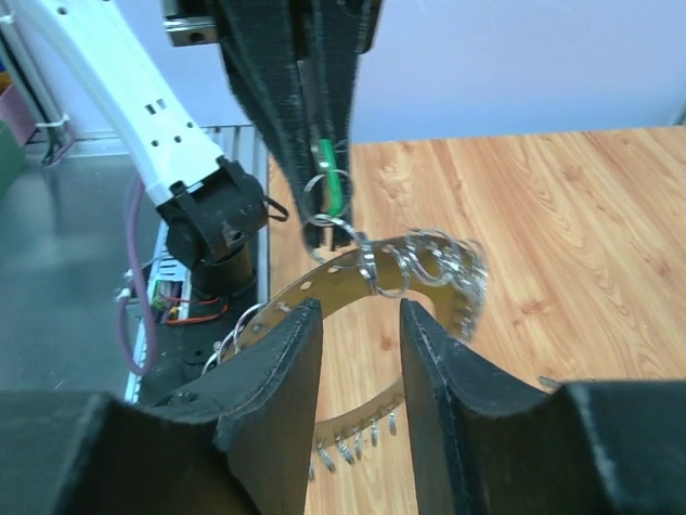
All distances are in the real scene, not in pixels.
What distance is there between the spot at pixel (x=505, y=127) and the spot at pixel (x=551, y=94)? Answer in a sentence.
Going straight from the spot at pixel (x=505, y=127) to the spot at pixel (x=551, y=94) covers 8.4 centimetres.
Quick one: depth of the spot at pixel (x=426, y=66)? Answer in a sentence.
From the viewpoint of this photo, the spot at pixel (x=426, y=66) is 67.2 centimetres away.
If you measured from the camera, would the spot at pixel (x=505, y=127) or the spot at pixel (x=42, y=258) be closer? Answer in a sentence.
Of the spot at pixel (x=42, y=258) and the spot at pixel (x=505, y=127), the one nearer the lens is the spot at pixel (x=42, y=258).
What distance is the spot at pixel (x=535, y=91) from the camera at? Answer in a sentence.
Relative to the camera, the spot at pixel (x=535, y=91) sits at a depth of 71.9 centimetres.
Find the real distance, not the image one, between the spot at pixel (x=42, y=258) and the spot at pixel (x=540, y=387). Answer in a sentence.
Between the spot at pixel (x=42, y=258) and the spot at pixel (x=540, y=387), the distance is 55.4 centimetres.
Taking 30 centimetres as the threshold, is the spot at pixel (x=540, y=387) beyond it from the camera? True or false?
true
